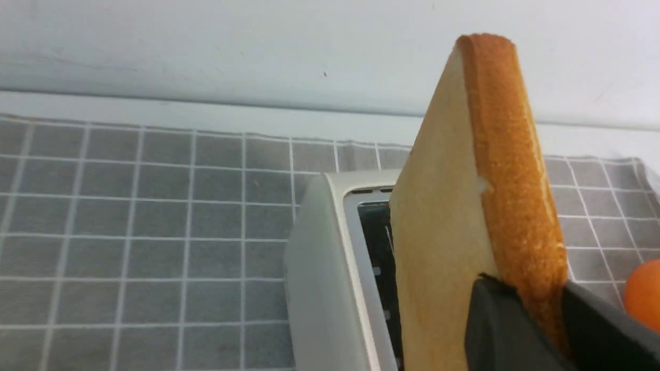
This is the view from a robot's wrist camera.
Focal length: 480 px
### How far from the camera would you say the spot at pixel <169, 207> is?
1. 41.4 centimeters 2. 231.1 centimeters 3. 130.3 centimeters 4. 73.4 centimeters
1.

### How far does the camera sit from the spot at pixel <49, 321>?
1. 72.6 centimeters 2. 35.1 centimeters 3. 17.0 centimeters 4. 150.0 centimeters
2.

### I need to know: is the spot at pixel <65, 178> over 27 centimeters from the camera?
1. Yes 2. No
1.

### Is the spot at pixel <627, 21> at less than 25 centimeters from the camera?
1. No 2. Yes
1.

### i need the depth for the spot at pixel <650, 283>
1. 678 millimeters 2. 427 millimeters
2.

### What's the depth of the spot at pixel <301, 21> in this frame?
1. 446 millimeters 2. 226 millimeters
1.

